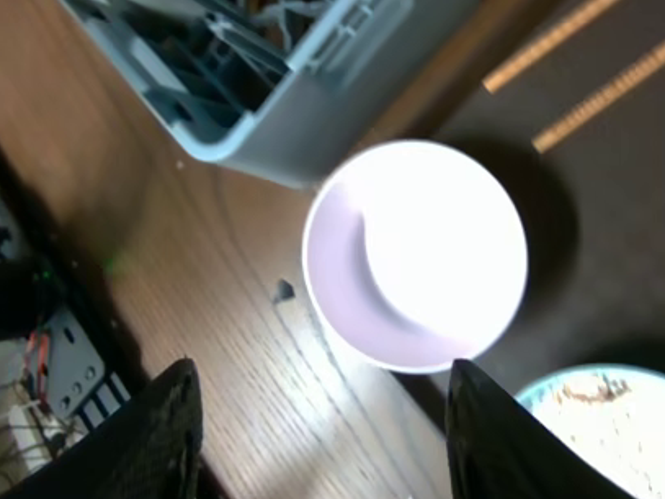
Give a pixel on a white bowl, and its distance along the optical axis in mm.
417,254, 322 mm
